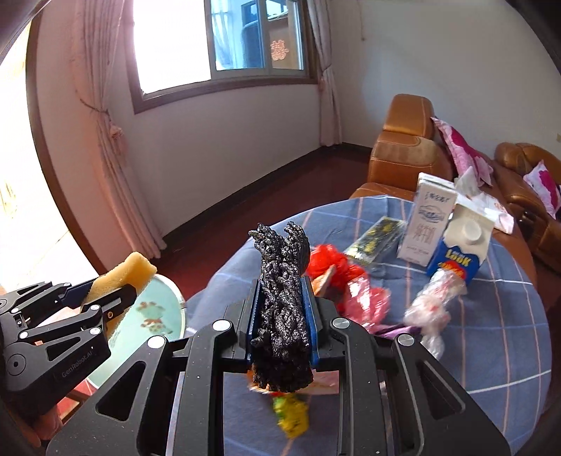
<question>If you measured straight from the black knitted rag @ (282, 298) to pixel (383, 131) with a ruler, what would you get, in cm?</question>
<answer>121.9</answer>
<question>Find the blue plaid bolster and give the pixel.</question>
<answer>not in this picture</answer>
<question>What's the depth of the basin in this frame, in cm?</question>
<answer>36.4</answer>
